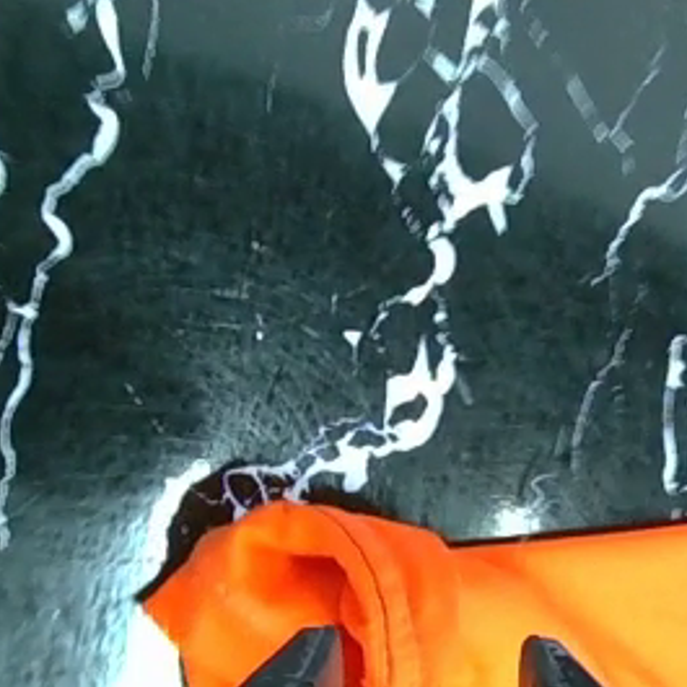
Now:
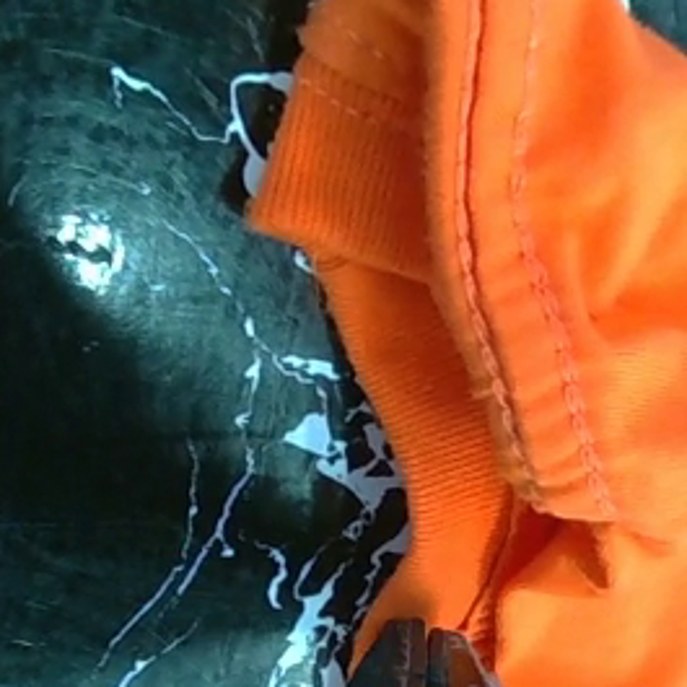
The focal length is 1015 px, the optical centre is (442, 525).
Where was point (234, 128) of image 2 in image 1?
[227, 495]
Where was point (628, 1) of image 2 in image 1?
[440, 396]
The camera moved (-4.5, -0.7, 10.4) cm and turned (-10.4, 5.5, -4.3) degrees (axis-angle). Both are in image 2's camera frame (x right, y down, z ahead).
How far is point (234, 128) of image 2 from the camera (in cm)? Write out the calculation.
In image 1: (227, 495)
Lens distortion: small
With the camera's turn undone = (227, 495) rotated by (10.4, -5.5, 4.3) degrees = (126, 283)
Parallax in y = 283 - 128 = 155 px
Pixels from centre = 283 - 525 = -242 px
Depth = (focal length * move down - pixels from centre * move ahead) / parallax = (1015 * (-0.7) - (-242) * 10.4) / 155 = (-710.5 - (-2516.8)) / 155 = 1806.3 / 155 = 11.7 cm
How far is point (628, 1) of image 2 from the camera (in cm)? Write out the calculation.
In image 1: (440, 396)
Lens distortion: small
With the camera's turn undone = (440, 396) rotated by (10.4, -5.5, 4.3) degrees = (357, 198)
Parallax in x = 357 - 628 = -271 px
Pixels from centre = 357 - 442 = -85 px
Depth = (focal length * move right - pixels from centre * move ahead) / parallax = (1015 * (-4.5) - (-85) * 10.4) / (-271) = (-4567.5 - (-884)) / (-271) = -3683.5 / (-271) = 13.6 cm
